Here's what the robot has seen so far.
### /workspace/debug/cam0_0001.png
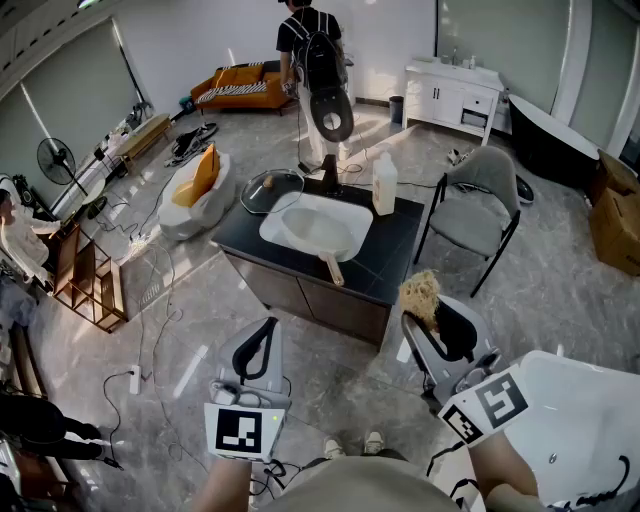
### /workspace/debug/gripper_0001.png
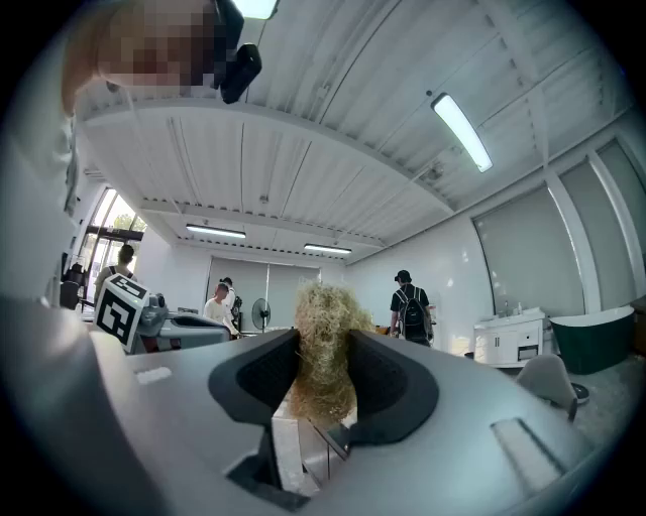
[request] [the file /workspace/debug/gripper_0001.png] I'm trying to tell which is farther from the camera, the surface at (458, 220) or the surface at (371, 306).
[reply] surface at (371, 306)
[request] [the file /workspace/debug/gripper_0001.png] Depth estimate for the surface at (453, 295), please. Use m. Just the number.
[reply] 2.20
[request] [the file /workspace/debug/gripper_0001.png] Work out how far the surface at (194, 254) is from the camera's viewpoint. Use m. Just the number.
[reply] 3.48
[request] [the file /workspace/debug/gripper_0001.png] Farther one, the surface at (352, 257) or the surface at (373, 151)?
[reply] surface at (352, 257)
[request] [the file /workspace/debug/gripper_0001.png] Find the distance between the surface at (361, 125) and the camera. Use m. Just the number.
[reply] 1.19
